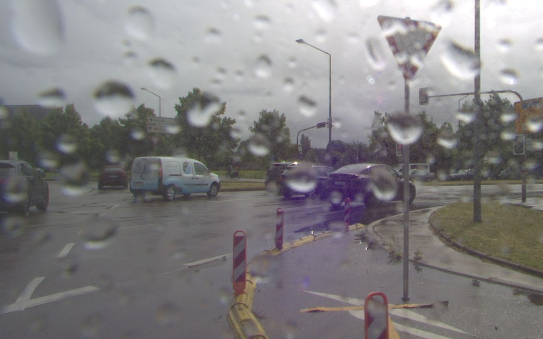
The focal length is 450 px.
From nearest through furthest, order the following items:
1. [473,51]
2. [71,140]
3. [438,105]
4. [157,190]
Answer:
[473,51] < [438,105] < [157,190] < [71,140]

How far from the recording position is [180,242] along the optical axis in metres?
9.36

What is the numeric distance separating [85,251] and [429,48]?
6660 millimetres

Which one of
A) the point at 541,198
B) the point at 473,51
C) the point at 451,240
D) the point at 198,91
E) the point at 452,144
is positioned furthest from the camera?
the point at 198,91

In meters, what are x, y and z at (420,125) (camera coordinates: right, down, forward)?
(16.91, -4.77, 49.39)

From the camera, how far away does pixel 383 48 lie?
17.0ft

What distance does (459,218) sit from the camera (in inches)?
475

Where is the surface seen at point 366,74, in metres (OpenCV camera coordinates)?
(1.14, -1.10, 5.28)

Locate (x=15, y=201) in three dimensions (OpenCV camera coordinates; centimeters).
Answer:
(-626, 76, 1237)

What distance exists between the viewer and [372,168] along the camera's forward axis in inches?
2215

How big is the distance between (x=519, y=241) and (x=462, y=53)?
211 inches

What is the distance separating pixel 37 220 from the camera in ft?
42.1

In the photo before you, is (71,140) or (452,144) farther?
(71,140)

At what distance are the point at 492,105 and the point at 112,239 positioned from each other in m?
51.9

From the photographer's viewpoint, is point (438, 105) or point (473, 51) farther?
point (438, 105)

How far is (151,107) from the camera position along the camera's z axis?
2356 inches

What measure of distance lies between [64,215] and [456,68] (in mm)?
11365

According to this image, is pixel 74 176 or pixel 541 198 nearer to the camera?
pixel 541 198

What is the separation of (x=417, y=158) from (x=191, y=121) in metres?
30.7

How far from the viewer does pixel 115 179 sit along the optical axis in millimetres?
28862

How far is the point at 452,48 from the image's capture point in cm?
494

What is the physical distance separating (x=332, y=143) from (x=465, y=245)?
26.2 meters

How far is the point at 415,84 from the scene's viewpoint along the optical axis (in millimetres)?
5325
